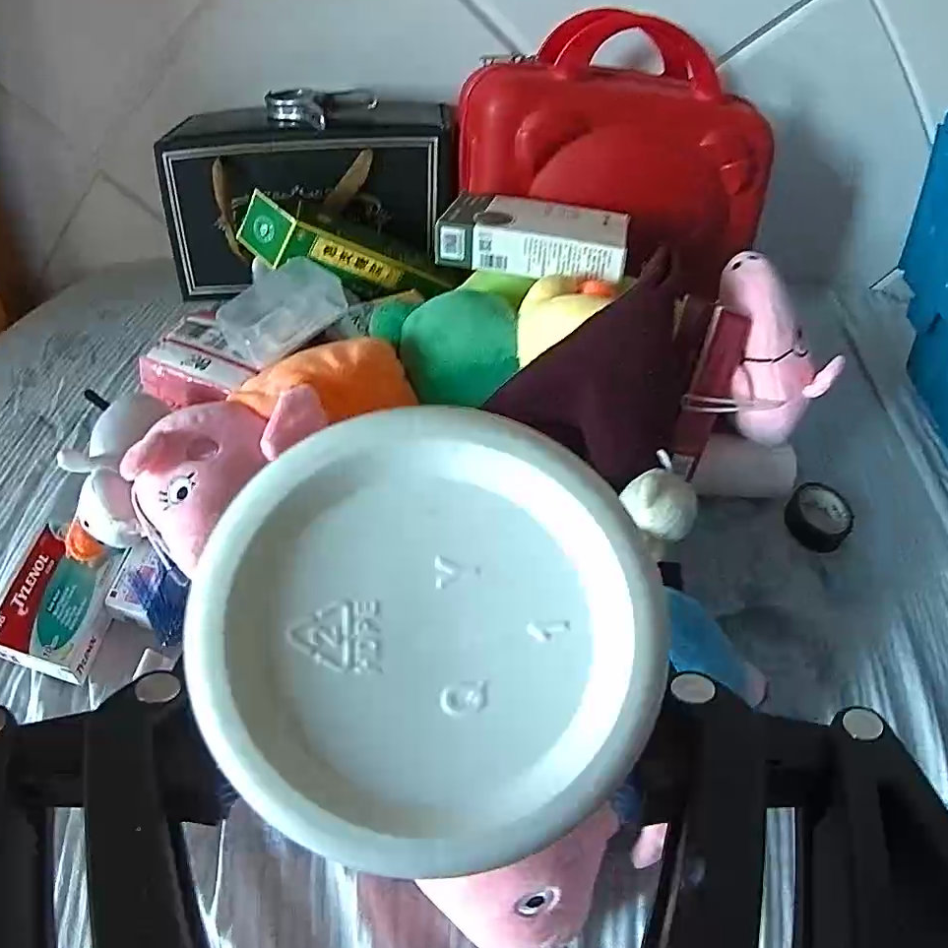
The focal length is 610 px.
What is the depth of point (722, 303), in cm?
35.3
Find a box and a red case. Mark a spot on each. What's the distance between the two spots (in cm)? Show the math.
Box: at (499, 233), depth ~ 41.7 cm
Red case: at (674, 154), depth ~ 44.6 cm
Difference in the image plane ~ 18.4 cm
Depth difference = 44.6 - 41.7 = 2.9 cm
Distance = sqrt(difference in the image plane**2 + depth difference**2) = sqrt(18.4**2 + 2.9**2) = 18.6 cm
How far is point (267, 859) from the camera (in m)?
0.229
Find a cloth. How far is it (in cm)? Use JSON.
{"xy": [899, 624], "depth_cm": 31.0}
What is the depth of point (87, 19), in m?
0.481
